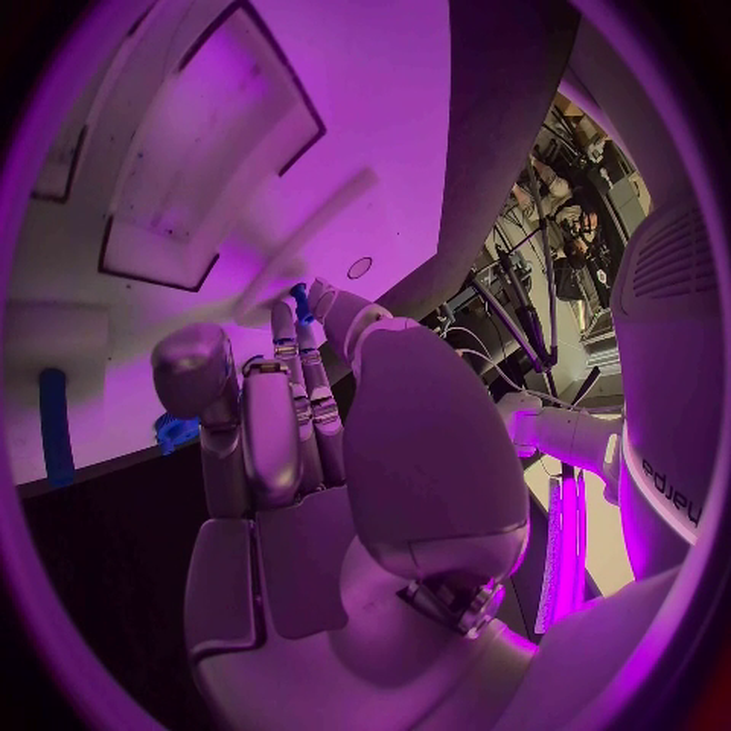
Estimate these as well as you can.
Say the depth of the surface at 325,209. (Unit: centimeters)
About 9.2 cm.
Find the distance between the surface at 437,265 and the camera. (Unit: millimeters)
About 281 mm.
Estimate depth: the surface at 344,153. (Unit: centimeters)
About 7.2 cm.
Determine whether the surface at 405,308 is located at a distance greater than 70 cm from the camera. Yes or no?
No.
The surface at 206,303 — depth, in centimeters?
About 9.4 cm.
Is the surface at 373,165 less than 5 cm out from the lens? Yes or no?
No.
